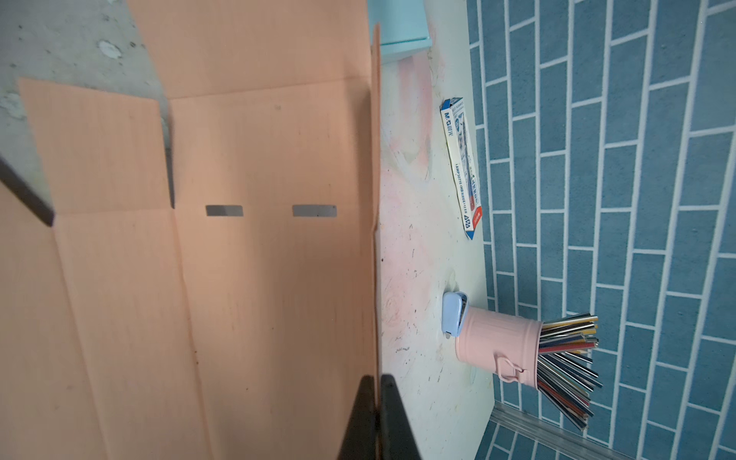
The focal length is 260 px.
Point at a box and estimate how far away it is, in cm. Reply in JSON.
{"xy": [453, 107], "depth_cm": 35.4}
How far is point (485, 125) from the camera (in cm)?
48.5
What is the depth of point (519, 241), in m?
0.513
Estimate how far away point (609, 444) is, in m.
0.537
